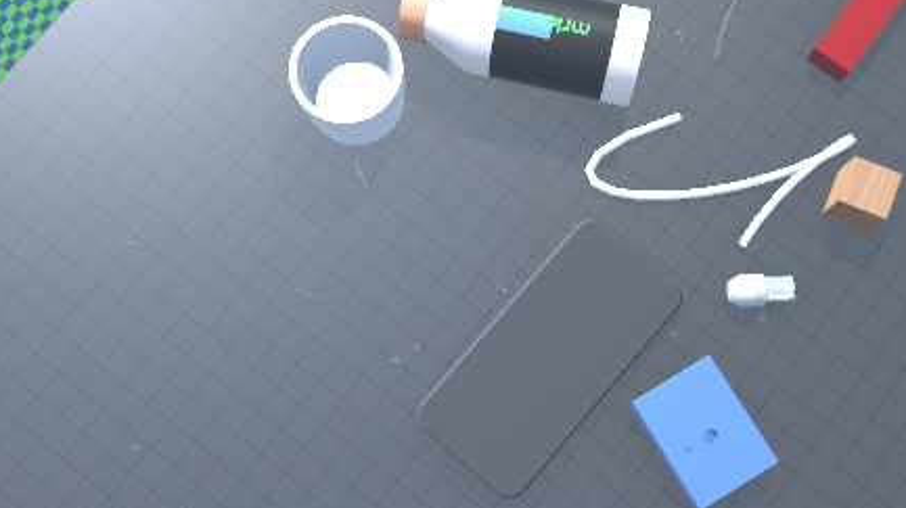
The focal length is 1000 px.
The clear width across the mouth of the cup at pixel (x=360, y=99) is 5.0 cm.
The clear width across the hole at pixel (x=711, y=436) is 0.8 cm.
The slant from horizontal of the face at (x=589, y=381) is 0°.
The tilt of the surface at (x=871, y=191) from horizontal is 0°.
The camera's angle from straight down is 13°.
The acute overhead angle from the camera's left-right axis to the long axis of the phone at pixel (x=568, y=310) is 49°.
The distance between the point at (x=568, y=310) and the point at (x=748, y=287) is 9.2 cm.
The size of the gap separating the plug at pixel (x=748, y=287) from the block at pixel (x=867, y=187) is 4.2 cm.
